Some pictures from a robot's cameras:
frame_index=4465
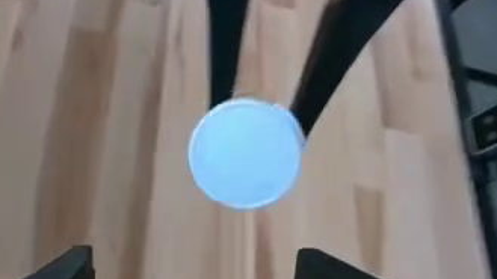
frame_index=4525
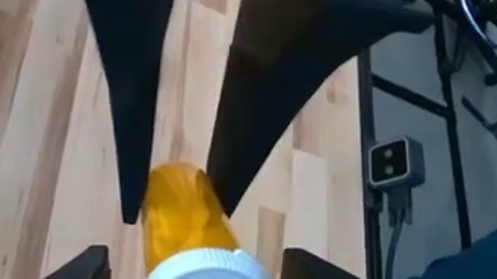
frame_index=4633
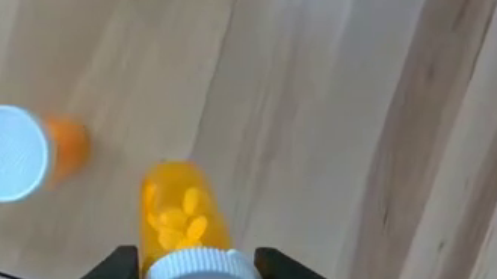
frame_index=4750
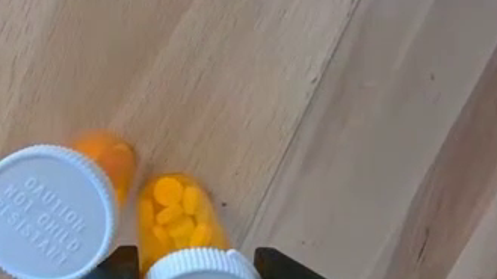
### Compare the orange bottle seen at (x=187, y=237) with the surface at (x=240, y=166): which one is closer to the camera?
the orange bottle seen at (x=187, y=237)

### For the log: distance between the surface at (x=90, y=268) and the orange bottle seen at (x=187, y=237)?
0.024 m

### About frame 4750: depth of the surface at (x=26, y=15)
0.137 m

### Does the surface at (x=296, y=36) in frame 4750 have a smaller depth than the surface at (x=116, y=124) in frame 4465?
yes

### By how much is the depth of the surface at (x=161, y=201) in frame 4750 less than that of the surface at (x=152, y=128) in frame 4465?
0.281 m

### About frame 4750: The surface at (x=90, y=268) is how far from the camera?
0.087 m

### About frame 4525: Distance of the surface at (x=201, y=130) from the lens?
0.438 m

